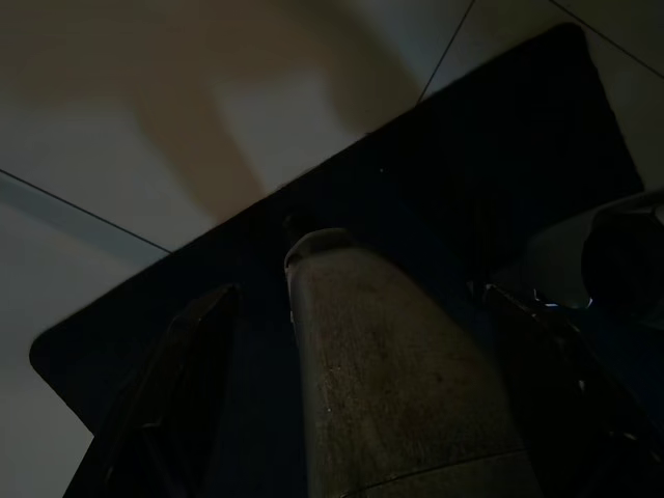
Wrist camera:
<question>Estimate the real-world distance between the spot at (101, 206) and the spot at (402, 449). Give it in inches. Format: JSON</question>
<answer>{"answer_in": 23.4}</answer>
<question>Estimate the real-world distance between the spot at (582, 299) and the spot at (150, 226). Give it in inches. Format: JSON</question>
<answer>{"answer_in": 21.0}</answer>
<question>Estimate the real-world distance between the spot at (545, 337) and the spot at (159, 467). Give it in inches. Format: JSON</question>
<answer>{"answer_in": 3.0}</answer>
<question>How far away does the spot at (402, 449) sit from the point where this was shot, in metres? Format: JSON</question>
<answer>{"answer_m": 0.102}</answer>
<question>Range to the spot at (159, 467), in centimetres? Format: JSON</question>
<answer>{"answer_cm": 7.0}</answer>
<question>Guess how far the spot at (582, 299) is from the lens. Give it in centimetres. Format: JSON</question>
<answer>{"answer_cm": 39.0}</answer>
